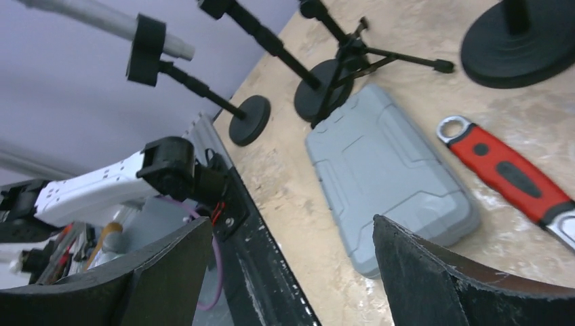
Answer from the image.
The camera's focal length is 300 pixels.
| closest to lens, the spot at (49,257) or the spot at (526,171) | the spot at (526,171) |
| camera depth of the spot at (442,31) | 36.0 centimeters |
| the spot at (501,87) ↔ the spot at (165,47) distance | 44.2 centimeters |
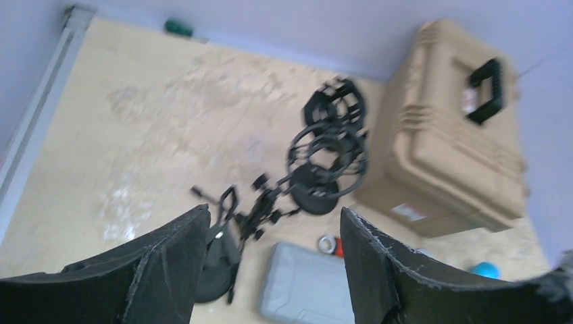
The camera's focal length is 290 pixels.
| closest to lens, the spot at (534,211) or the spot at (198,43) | the spot at (198,43) |
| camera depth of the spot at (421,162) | 43.6 centimeters |
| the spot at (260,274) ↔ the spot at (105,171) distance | 30.9 centimeters |
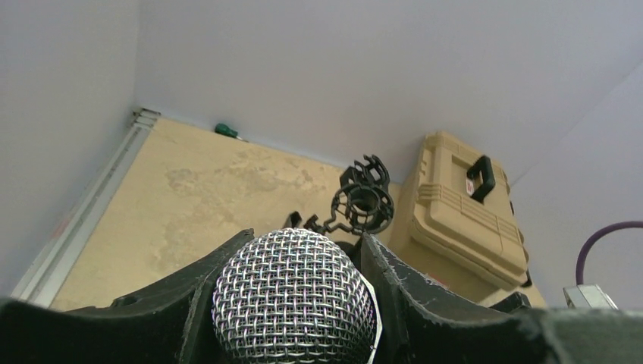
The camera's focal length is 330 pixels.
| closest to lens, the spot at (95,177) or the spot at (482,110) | the spot at (95,177) |
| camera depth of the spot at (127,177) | 64.7 centimeters |
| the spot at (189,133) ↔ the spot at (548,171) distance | 106.9 centimeters |
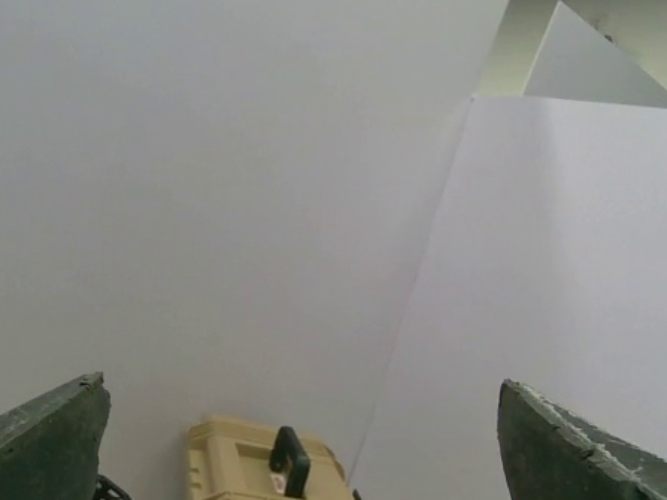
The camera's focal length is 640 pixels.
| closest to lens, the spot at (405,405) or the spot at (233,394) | the spot at (233,394) |
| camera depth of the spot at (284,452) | 92.3 centimeters |
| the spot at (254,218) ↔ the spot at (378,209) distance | 27.3 centimeters |
